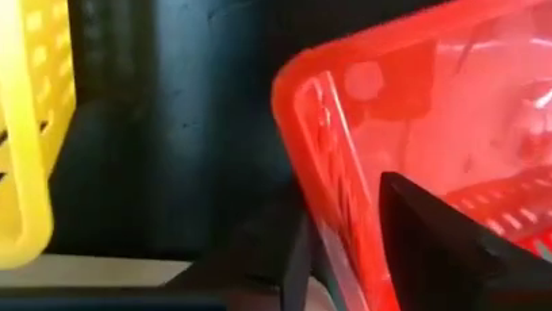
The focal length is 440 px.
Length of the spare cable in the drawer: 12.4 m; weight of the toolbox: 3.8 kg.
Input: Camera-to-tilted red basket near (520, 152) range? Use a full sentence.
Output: Judging by eye, the tilted red basket near (520, 152) is 5.4 inches from the camera.
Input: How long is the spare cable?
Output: 12.4 m
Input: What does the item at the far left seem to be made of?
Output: It seems to be made of plastic.
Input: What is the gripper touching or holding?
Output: It seems to be gripping the rim of a red plastic basket.
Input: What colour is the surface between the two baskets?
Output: The surface is black or very dark.
